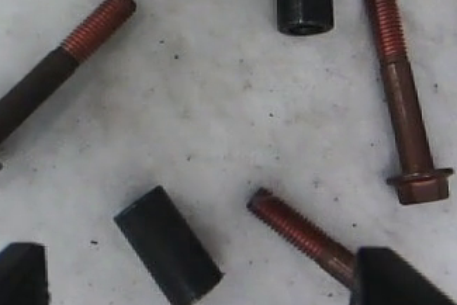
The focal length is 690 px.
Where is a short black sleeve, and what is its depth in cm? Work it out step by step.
Location: (168, 246)
Edge pixels: (136, 199), (202, 297)
Size in pixels = √((202 - 136)² + (297 - 199)²) = 118 px
Physical size ≈ 3.4 cm
Distance = focal length × physical size / size in pixels = 690 × 3.4 / 118 = 19.9 cm
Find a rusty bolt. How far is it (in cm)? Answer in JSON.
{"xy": [300, 231], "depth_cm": 21.1}
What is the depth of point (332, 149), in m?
0.224
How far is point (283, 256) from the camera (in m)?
0.218
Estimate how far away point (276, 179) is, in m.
0.221
